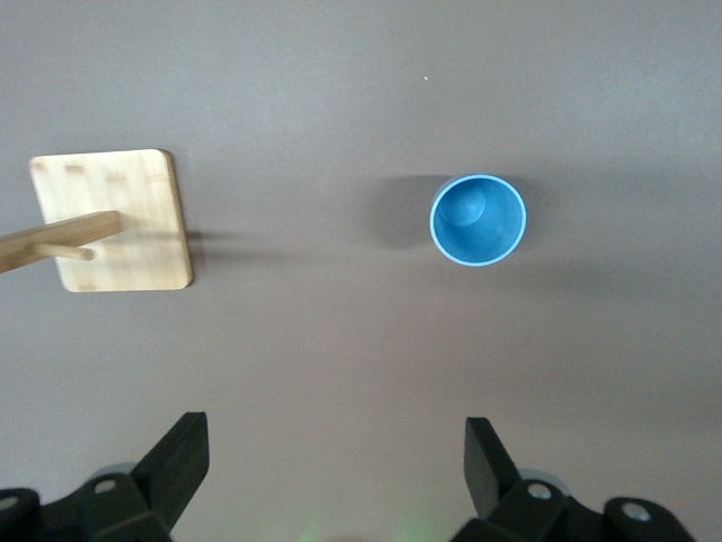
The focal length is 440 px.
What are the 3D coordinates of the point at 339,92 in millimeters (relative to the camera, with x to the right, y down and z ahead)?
(-26, -187, 444)

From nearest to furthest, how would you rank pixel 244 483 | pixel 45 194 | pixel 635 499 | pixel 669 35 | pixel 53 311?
pixel 635 499, pixel 669 35, pixel 45 194, pixel 53 311, pixel 244 483

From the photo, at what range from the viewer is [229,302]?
0.526 meters

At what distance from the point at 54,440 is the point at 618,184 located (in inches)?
31.28

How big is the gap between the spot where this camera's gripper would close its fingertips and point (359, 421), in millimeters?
418

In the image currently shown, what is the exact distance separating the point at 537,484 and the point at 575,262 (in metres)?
0.423

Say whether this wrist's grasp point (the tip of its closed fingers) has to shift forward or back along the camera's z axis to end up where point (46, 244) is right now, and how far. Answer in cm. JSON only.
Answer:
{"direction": "forward", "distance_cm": 20.9}

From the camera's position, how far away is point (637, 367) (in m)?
0.508

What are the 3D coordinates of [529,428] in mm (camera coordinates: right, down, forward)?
(207, 191, 545)

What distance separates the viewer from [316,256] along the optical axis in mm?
500

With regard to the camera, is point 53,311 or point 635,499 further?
point 53,311

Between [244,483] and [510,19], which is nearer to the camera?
[510,19]

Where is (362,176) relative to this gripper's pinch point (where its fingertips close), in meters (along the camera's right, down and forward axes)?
(0.008, -0.168, 0.304)

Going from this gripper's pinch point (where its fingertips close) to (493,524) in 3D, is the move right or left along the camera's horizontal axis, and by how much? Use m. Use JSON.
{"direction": "right", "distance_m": 0.036}

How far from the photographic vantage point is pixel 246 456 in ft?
1.956

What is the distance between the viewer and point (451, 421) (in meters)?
0.552

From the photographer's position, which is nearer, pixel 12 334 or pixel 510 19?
pixel 510 19

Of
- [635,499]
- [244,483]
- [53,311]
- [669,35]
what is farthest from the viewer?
[244,483]

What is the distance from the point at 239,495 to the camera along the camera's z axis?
0.619 meters

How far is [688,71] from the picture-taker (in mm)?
413

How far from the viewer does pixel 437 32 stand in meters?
0.420

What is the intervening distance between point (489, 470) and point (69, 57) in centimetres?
55.9

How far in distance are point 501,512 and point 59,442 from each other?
28.39 inches

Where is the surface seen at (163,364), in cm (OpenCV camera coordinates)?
(-26.0, 11.4, 56.2)

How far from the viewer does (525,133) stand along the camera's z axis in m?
0.442

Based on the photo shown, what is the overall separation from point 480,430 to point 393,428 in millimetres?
450

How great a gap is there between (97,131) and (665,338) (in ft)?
2.222
